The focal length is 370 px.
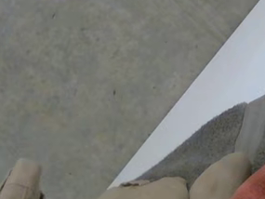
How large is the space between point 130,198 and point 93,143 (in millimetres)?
313

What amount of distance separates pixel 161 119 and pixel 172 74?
8.5cm

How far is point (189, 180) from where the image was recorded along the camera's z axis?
14.97 inches

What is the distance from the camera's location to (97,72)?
0.656 meters

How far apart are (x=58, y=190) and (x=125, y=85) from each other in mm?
215

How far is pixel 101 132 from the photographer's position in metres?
0.671

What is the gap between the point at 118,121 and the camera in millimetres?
672

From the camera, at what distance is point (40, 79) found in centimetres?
64.6

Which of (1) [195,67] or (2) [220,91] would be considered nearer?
(2) [220,91]

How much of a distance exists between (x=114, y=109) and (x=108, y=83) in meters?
0.048

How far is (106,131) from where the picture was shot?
0.671m

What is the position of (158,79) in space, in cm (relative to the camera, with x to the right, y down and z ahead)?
(4.8, -3.7, 67.1)

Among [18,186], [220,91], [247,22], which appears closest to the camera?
[18,186]

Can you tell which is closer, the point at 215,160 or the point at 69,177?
the point at 215,160

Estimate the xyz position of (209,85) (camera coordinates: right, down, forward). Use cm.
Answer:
(12.4, -2.1, 57.7)

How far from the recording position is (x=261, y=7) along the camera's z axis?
0.627 meters

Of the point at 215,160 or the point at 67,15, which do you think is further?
the point at 67,15

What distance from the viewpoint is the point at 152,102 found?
0.676 metres

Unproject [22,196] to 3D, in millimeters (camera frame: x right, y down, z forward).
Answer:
(-92, 82, 338)

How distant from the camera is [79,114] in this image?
0.661 meters

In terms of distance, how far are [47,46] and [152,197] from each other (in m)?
0.383

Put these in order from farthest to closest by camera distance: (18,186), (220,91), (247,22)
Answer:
(247,22) → (220,91) → (18,186)

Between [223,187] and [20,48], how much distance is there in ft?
1.513
